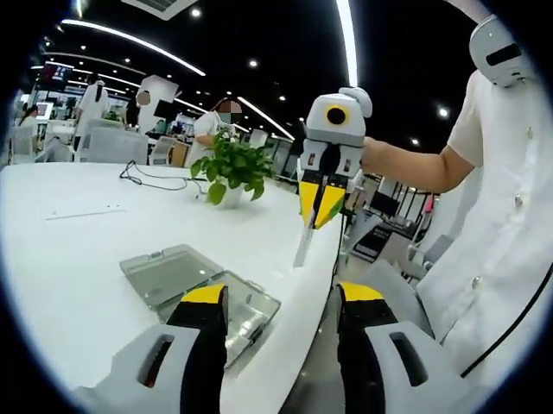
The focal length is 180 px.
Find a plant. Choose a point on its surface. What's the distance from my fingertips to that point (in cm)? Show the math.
Where the fingertips would meet: pixel (285, 291), depth ≈ 11.6 cm
Plant: pixel (235, 164), depth ≈ 66.9 cm
Forward = object depth - fingertip depth = 66.9 - 11.6 = 55.3 cm
Right of the fingertips ≈ -17.5 cm
Down from the fingertips ≈ -21.9 cm
Straight-line distance = √(forward² + right² + down²) = √(55.3² + (-17.5)² + (-21.9)²) = 62.0 cm
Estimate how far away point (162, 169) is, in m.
0.960
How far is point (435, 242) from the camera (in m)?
1.739
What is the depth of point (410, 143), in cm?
355.7
